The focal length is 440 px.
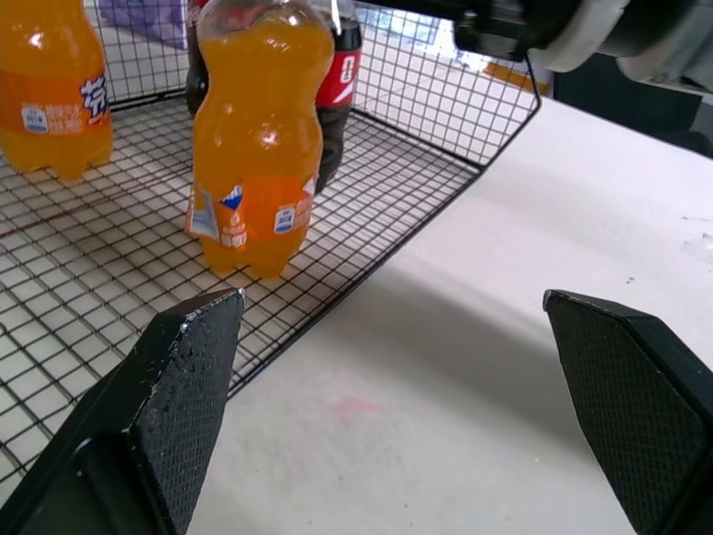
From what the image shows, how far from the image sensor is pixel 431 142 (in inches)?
16.22

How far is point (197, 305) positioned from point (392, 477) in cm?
12.7

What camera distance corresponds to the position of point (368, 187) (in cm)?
33.8

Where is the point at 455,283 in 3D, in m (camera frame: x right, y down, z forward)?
(0.061, 0.009, 0.271)

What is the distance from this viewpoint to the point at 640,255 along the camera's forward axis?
34.4 centimetres

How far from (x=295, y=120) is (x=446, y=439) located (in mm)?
154

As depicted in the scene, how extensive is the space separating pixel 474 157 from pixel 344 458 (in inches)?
12.49

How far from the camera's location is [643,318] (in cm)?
7.5

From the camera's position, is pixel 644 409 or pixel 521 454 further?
pixel 521 454

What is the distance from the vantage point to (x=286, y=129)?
0.193 m

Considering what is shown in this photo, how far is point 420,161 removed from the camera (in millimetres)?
389

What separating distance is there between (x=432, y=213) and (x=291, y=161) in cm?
15.3

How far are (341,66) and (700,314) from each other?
0.952 ft

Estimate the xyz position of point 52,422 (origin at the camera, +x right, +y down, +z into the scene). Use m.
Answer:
(-0.117, 0.059, 0.167)

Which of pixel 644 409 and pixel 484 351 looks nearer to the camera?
pixel 644 409

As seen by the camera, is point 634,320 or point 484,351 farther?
point 484,351

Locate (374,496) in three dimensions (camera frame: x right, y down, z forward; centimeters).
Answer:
(0.7, 8.7, 16.7)

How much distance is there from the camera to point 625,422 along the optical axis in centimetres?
7.3

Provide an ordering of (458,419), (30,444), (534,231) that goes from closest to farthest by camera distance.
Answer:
(30,444)
(458,419)
(534,231)

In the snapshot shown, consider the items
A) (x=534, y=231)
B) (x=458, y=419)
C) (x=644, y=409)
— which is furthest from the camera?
(x=534, y=231)

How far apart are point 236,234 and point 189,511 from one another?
151 mm

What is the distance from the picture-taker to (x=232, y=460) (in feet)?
0.549

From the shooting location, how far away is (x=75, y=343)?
19.4 cm
